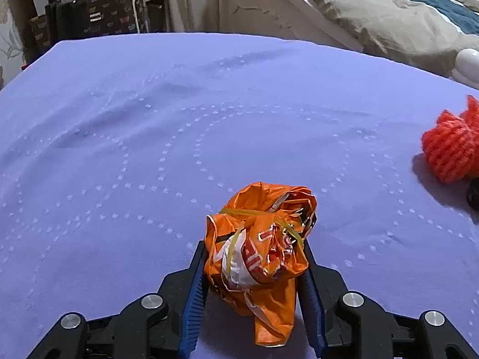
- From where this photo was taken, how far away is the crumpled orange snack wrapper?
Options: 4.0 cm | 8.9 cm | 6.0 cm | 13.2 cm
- 8.9 cm
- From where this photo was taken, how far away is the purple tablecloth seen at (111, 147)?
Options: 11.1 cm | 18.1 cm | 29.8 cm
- 18.1 cm
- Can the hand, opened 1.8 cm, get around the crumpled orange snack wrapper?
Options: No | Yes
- No
